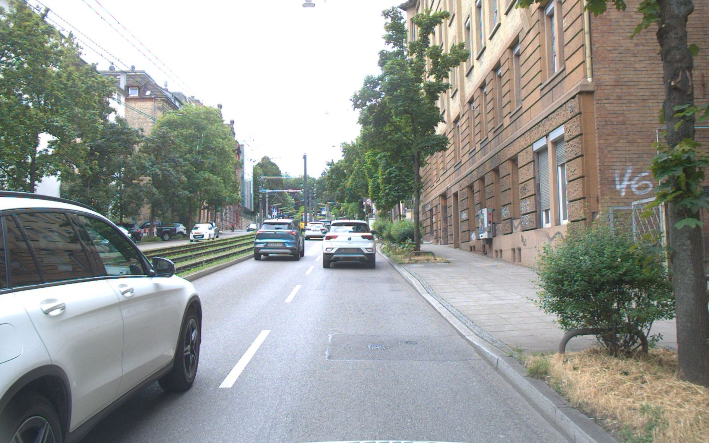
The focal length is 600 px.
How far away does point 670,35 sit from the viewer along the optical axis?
465cm

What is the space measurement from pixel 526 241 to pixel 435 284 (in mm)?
4739

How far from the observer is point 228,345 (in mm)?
7483

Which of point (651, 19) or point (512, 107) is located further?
point (512, 107)

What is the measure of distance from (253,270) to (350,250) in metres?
3.09

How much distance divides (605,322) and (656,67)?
9.52 m

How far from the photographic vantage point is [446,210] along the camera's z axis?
33129mm

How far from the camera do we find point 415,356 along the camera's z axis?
6.96m

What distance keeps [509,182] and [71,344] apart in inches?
680

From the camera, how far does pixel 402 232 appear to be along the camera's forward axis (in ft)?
72.7

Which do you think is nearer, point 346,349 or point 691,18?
point 691,18

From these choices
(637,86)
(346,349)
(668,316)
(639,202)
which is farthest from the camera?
(637,86)

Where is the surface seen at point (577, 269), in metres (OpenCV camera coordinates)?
(2.00, 0.41, 5.36)

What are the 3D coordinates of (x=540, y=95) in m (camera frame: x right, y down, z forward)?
(5.08, -3.29, 16.41)

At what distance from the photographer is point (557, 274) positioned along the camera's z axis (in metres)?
5.61

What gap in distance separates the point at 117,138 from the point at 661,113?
117 ft

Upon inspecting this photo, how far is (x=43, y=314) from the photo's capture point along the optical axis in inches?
115

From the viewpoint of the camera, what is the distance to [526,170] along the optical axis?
17.3 metres

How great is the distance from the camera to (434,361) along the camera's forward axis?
677 cm

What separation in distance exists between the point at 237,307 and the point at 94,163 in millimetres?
33699

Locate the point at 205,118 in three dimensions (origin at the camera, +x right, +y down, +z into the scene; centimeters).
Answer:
(-1619, -1064, 6547)

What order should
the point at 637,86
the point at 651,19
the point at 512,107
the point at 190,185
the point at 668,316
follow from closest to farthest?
the point at 651,19, the point at 668,316, the point at 637,86, the point at 512,107, the point at 190,185
